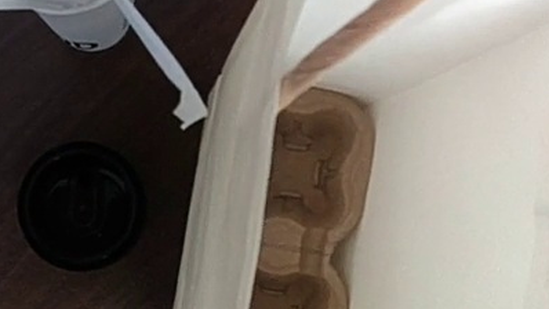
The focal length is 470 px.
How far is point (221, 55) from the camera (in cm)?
36.7
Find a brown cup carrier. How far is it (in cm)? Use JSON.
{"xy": [309, 242], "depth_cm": 30.0}
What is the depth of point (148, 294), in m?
0.33
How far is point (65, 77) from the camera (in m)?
0.35
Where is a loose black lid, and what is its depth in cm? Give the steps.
Position in the image: (82, 203)
Endpoints: (81, 142), (81, 271)
Apparent size = 271 - 142 = 129 px
True size ~ 8.8 cm
Depth = focal length * true size / apparent size = 470 * 8.8 / 129 = 32.1 cm
